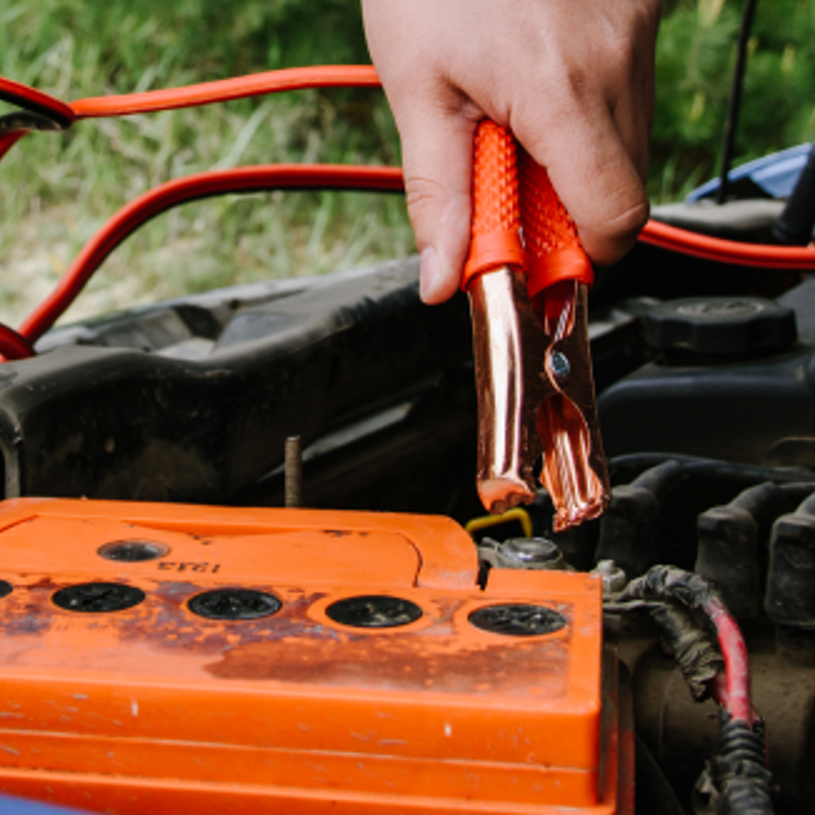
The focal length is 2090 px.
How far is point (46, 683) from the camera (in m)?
0.501
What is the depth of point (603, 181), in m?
0.607
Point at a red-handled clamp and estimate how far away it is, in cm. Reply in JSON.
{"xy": [528, 338], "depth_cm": 58.1}
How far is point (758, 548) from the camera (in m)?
0.686
